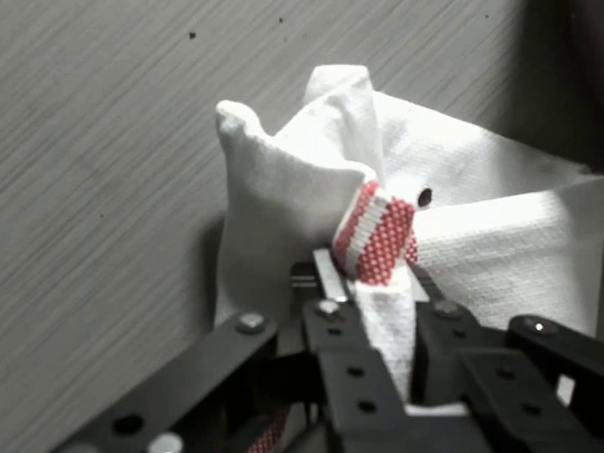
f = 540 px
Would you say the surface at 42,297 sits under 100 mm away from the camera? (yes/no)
No.
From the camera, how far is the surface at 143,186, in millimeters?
I'd say 186 mm.
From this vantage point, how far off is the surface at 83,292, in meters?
0.185 m.
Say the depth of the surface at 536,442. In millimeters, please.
83 mm from the camera.
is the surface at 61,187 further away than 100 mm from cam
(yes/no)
Yes.
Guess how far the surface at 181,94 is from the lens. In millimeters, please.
The camera is 186 mm from the surface at 181,94.
